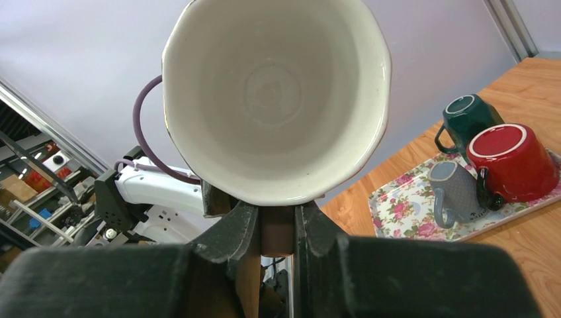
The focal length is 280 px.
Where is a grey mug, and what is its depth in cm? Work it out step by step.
Position in the image: (452, 181)
Opposite edges: (446, 161), (463, 222)
Apparent span = √((463 - 446)² + (222 - 161)²) = 63 px
Physical span ≈ 10.0 cm
Distance from the camera = focal length · physical span / apparent span = 280 · 10.0 / 63 = 44.4 cm
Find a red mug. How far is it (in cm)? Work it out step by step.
Position in the image: (511, 160)
Opposite edges: (501, 124), (522, 201)
Apparent span = √((522 - 501)² + (201 - 124)²) = 80 px
Physical span ≈ 11.3 cm
Distance from the camera = focal length · physical span / apparent span = 280 · 11.3 / 80 = 39.5 cm
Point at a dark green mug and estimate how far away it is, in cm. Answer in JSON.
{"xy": [470, 115], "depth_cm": 45.9}
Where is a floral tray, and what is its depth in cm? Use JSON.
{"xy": [402, 201], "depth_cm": 57.8}
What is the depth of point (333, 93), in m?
0.122
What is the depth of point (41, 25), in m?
0.677
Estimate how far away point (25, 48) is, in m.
0.699
